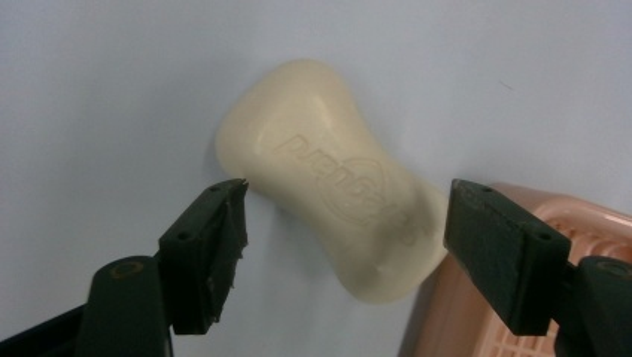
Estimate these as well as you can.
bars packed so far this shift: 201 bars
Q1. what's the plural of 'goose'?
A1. geese

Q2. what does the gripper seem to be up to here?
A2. it looks like it's lining up to grab the cream-colored bar, maybe to put it in the container beside it.

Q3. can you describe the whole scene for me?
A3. a cream bar with raised lettering and a narrower middle lies on a plain pale surface. black gripper fingers come in from both sides, and part of a pinkish-orange slotted container shows at the lower right.

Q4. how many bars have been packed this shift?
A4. 201 bars

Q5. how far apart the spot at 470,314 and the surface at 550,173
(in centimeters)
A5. 7.9

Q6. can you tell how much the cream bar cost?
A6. no, i can't tell its price from a photo.

